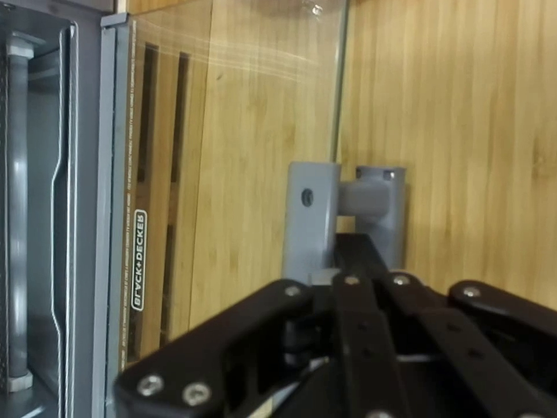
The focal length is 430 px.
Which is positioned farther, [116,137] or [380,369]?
[116,137]

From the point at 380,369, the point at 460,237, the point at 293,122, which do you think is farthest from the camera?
the point at 293,122

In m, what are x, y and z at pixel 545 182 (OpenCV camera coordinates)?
(0.099, -0.010, 0.158)

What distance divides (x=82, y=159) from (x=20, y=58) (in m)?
0.123

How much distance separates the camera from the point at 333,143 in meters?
0.230

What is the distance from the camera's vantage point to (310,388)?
87 mm

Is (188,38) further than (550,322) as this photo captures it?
Yes

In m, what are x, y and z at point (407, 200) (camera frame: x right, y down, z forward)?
(0.060, -0.004, 0.199)

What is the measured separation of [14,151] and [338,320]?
0.323 meters

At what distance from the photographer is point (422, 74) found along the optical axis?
7.56 inches

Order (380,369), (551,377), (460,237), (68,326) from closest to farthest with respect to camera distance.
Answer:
(380,369) → (551,377) → (460,237) → (68,326)

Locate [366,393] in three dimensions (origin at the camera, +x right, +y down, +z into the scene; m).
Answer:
(0.015, 0.032, 0.074)

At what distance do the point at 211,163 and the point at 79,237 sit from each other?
0.331 ft

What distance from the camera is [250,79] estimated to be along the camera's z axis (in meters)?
0.276

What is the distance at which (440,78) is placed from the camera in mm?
186

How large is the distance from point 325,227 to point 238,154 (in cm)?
14.5

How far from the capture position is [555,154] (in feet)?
0.511

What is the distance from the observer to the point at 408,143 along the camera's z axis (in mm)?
198

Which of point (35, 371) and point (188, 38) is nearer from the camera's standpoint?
point (188, 38)

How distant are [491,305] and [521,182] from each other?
71 millimetres

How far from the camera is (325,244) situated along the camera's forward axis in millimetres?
156

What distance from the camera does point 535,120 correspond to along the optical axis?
0.526ft

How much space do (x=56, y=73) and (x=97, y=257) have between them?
0.420 ft
